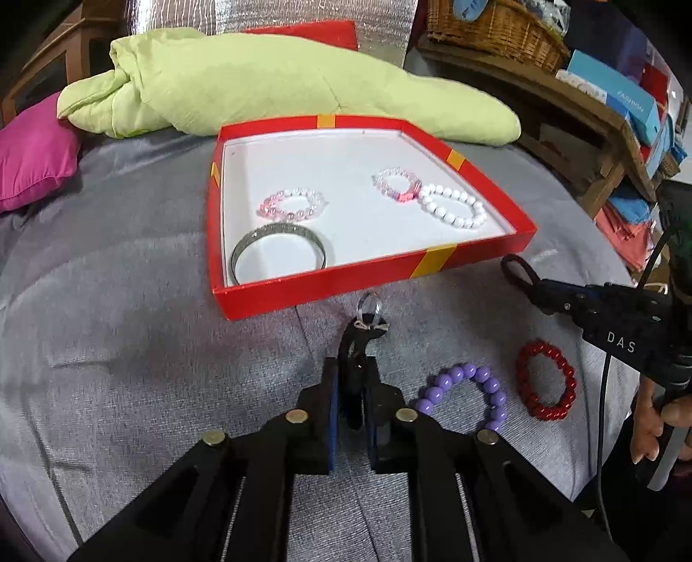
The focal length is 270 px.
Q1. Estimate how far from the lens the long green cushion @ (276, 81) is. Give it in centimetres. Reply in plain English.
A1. Looking through the camera, the long green cushion @ (276, 81) is about 26.2 cm away.

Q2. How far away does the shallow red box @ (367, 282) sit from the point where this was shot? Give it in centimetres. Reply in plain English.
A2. Relative to the camera, the shallow red box @ (367, 282) sits at a depth of 16.2 cm.

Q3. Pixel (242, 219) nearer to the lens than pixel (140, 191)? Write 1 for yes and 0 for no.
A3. 1

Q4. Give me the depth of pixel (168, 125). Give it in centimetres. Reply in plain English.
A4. In this image, the depth of pixel (168, 125) is roughly 25.9 cm.

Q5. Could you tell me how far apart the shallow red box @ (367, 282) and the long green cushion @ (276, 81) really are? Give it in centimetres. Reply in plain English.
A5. Straight-line distance, the shallow red box @ (367, 282) to the long green cushion @ (276, 81): 31.7 cm.

